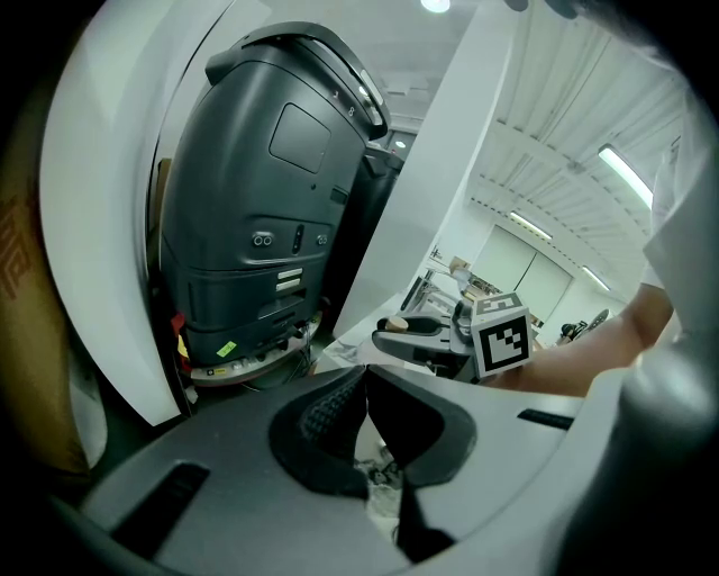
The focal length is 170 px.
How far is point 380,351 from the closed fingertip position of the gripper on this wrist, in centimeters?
12.5

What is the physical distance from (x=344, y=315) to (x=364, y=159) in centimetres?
83.7

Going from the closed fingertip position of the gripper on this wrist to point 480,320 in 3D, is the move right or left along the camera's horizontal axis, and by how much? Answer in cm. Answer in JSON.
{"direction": "right", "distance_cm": 11.3}

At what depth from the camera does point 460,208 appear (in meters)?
4.604

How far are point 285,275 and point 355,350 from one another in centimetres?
36.4

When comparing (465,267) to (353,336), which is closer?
(353,336)

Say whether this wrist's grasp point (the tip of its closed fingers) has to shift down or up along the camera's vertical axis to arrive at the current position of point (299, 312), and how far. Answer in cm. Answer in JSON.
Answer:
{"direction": "down", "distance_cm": 5.1}

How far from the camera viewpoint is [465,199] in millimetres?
4441

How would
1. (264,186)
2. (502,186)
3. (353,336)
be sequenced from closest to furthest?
(353,336) → (264,186) → (502,186)

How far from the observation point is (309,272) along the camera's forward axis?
606mm

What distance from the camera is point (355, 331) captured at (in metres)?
0.288

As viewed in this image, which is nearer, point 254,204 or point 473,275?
point 254,204

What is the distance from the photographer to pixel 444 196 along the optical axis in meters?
0.565

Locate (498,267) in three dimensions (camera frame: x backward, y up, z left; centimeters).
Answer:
(-455.3, 62.2, -434.8)

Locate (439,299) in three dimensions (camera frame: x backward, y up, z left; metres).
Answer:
(-0.348, -0.028, -0.169)

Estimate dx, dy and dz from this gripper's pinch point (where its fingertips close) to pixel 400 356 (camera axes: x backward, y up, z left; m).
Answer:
(-0.094, -0.035, -0.041)

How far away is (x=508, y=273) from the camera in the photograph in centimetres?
444.4

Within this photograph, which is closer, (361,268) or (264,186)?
(264,186)

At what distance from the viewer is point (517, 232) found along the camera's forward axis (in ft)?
13.149

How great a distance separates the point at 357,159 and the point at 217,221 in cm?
48.7

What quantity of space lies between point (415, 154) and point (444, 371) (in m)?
0.761

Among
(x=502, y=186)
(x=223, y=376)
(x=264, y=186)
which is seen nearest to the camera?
(x=264, y=186)

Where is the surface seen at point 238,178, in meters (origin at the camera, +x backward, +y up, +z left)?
(-0.257, 0.213, 0.241)

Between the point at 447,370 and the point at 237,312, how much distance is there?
0.498 metres

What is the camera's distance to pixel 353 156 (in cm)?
48.6

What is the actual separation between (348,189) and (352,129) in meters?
0.202

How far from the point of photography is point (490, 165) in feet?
7.745
